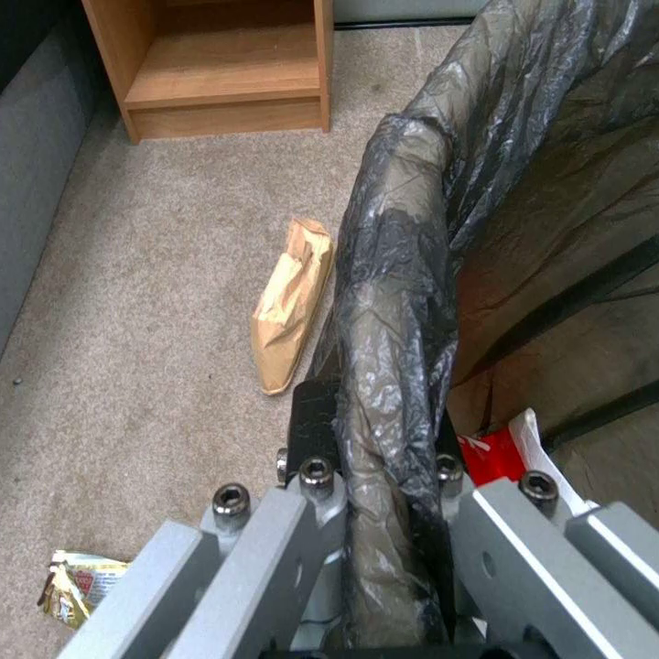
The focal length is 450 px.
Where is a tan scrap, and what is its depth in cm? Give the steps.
Location: (293, 302)
Endpoints: (261, 295), (314, 317)
Apparent span = √((314 − 261)² + (317 − 295)²) = 57 px
True span ≈ 7.2 cm
Distance from the camera = focal length × true span ÷ apparent span = 450 × 7.2 ÷ 57 = 56.8 cm
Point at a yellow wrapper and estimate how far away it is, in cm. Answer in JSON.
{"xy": [81, 585], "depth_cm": 44.9}
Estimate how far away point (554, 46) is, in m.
0.181
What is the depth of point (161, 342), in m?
0.613
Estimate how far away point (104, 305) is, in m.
0.652
